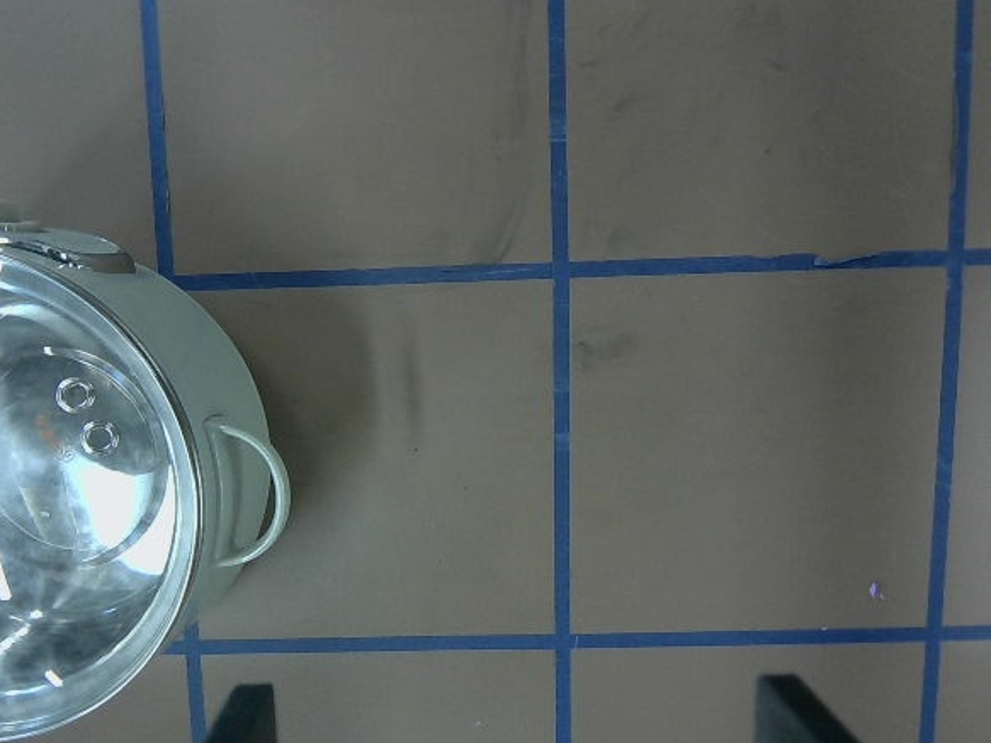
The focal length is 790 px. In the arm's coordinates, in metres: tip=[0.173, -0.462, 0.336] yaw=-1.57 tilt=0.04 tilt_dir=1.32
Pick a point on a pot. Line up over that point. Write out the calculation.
Pot: at (233, 424)
Going straight down, the gripper lands at: (493, 452)
Error right in the picture ≈ -0.128 m
Error up in the picture ≈ 0.032 m
Picture right, in the arm's axes = (cos(yaw), sin(yaw)) = (cos(-1.57), sin(-1.57)) = (0.001, -1.000)
Picture up, in the arm's axes = (-sin(yaw), cos(yaw)) = (1.000, 0.001)
Move = error right × picture right + error up × picture up = -0.128 × (0.001, -1.000) + 0.032 × (1.000, 0.001) = (0.032, 0.128) m
Goal = tip + move = (0.173, -0.462) + (0.032, 0.128) = (0.205, -0.334) m
Distance to move = √(0.032² + 0.128²) = 0.132 m
Already lined up (within 0.02 m)? 0.132 ≥ 0.02, so no
